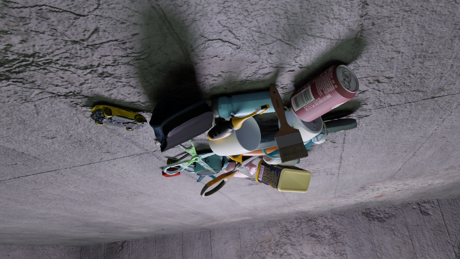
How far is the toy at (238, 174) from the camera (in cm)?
100.5
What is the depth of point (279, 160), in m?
0.931
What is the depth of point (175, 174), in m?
1.017
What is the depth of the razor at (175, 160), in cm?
90.2
